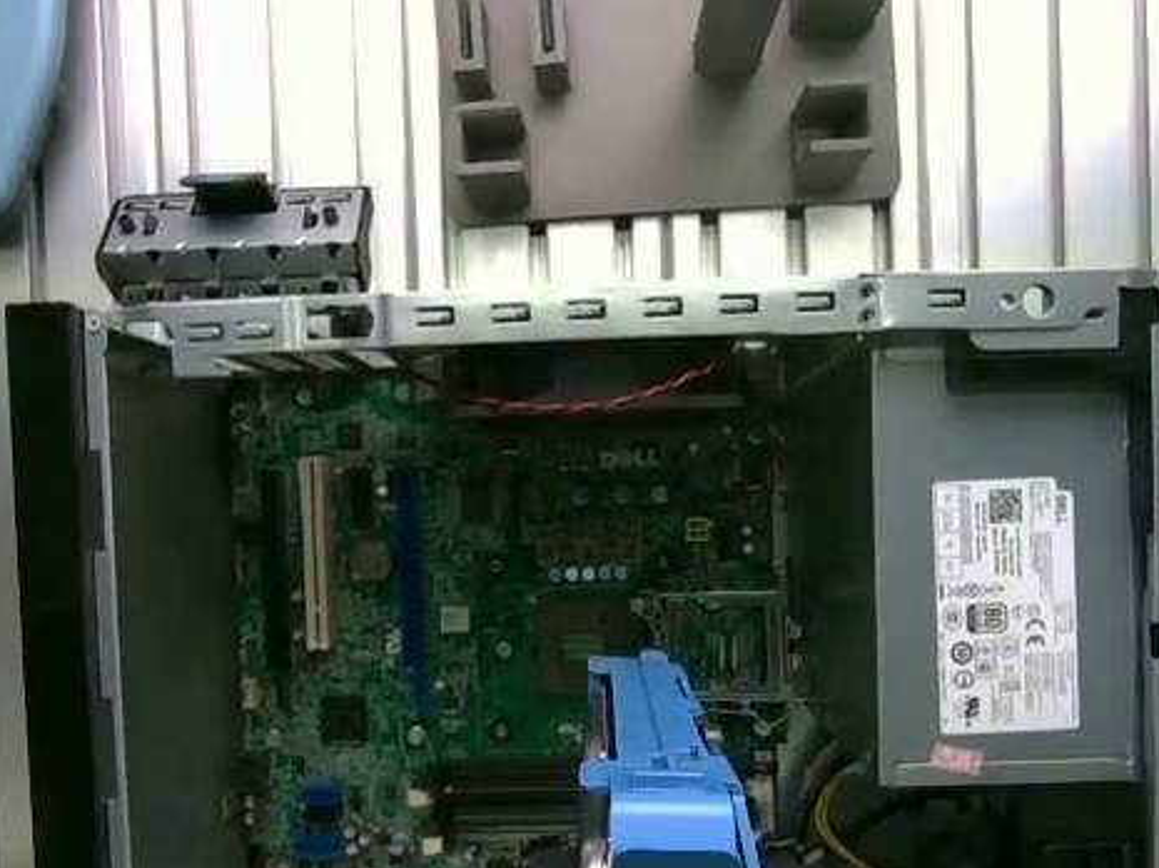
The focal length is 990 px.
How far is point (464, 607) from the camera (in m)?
0.44
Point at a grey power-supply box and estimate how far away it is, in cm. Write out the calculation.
Location: (1000, 594)
Opposite edges: (1031, 395), (1031, 781)
Apparent size = 781 − 395 = 386 px
Physical size ≈ 11.8 cm
Depth = focal length × physical size / apparent size = 990 × 11.8 / 386 = 30.3 cm
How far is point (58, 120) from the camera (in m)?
0.46
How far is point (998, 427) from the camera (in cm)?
29.7
